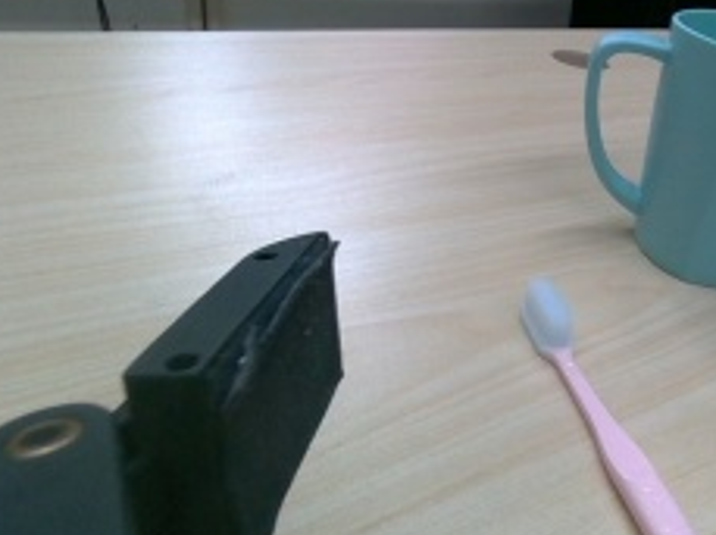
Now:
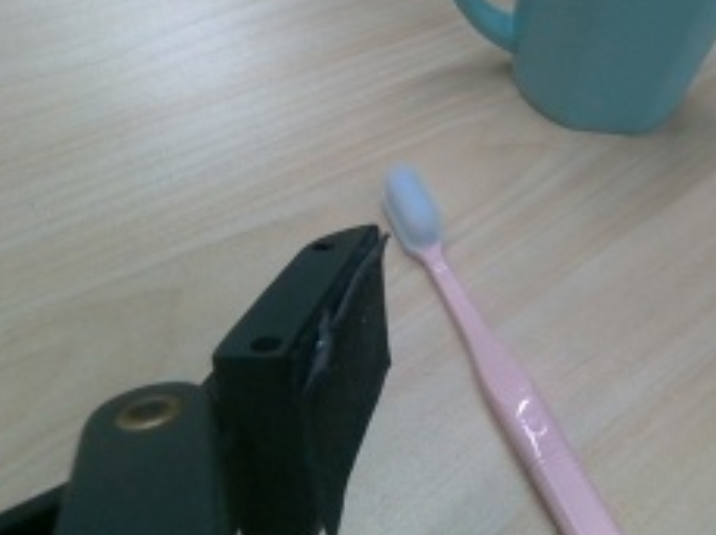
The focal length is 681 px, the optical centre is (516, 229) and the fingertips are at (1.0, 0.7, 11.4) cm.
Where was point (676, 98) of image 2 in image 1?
out of view
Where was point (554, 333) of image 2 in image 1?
[676, 437]
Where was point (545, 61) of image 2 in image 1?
[667, 219]
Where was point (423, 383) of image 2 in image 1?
[545, 462]
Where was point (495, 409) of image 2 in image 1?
[619, 487]
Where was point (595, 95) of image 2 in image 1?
[711, 249]
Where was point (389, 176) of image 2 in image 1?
[529, 285]
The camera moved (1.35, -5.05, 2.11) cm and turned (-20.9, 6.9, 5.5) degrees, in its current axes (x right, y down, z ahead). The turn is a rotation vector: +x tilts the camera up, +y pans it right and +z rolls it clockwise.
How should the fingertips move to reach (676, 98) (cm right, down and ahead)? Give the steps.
Match in image 1: out of view, so can't triangulate
Estimated depth: about 26.5 cm
Right of the camera = (x - centre x) * depth / focal length = (676 - 516) * 26.5 / 681 = 6.2 cm
Down from the camera = (y - centre y) * depth / focal length = (98 - 229) * 26.5 / 681 = -5.1 cm
From the fingertips = (right, down, depth) - fingertips = (6.2, -5.1, 26.5) - (1.0, 0.7, 11.4) = (5.2, -5.8, 15.1) cm
Is that point where the fingertips would close? no
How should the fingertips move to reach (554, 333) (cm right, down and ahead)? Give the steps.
Match in image 1: (676, 437)
Lens distortion: small
Corrected for the turn = (676, 437) rotated by (20.9, -6.9, -5.5) degrees = (593, 170)
Parallax in y = 170 - 333 = -163 px
Pixels from centre = 170 - 229 = -59 px
Depth = (focal length * move down - pixels from centre * move ahead) / parallax = (681 * (-5.05) - (-59) * 2.11) / (-163) = (-3439.05 - (-124.49)) / (-163) = -3314.56 / (-163) = 20.3 cm
Right of the camera = (x - centre x) * depth / focal length = (554 - 516) * 20.3 / 681 = 1.1 cm
Down from the camera = (y - centre y) * depth / focal length = (333 - 229) * 20.3 / 681 = 3.1 cm
From the fingertips = (right, down, depth) - fingertips = (1.1, 3.1, 20.3) - (1.0, 0.7, 11.4) = (0.1, 2.4, 8.9) cm
Is that point where the fingertips would close? no
